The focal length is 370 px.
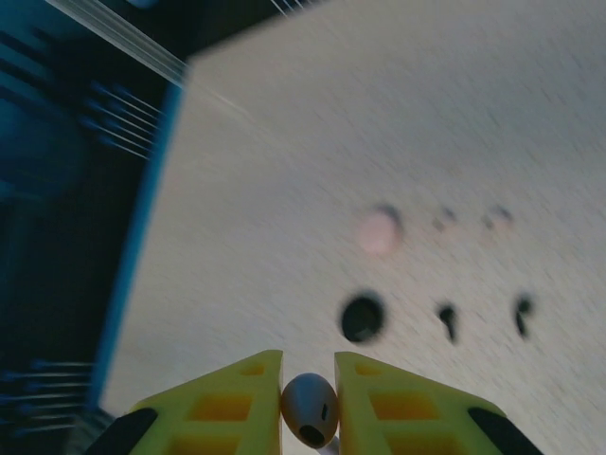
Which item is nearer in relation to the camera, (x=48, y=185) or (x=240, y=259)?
(x=240, y=259)

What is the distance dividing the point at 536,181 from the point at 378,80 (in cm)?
23.3

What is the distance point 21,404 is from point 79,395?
9.0 centimetres

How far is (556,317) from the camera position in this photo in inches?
11.45

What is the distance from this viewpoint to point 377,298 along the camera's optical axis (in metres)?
0.387

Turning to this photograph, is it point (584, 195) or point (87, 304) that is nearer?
point (584, 195)

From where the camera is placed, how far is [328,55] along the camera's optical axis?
1.761 ft

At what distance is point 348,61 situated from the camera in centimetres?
50.8

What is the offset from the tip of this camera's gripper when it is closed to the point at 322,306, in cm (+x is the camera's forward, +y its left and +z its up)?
(33.3, -1.9, -5.2)

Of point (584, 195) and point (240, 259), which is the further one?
point (240, 259)

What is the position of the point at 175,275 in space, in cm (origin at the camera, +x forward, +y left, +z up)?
(61.7, 21.5, -7.3)

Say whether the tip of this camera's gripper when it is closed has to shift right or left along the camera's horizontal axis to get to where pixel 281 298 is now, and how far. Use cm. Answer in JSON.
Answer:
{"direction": "left", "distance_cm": 3.0}

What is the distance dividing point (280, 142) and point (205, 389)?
0.503 metres

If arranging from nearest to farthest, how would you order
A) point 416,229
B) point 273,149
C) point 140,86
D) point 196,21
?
1. point 416,229
2. point 273,149
3. point 196,21
4. point 140,86

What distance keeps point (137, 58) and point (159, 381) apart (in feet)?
2.093

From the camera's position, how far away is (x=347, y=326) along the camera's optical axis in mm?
379

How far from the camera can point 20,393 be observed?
62.4cm

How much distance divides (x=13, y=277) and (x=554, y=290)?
0.761 m

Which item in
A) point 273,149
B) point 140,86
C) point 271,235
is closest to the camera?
point 271,235

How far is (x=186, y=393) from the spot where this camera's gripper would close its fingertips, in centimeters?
3.4

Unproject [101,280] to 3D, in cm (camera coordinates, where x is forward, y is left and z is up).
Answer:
(72.7, 40.0, -9.6)

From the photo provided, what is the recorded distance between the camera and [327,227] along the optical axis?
45.3 centimetres

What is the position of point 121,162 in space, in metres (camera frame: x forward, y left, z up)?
(0.755, 0.374, 0.141)

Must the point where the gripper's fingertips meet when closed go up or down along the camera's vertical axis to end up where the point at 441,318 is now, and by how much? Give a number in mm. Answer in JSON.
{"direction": "down", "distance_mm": 46}

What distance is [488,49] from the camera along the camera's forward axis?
0.387 metres

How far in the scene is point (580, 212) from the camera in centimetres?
30.0

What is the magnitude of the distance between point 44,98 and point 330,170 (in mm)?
547
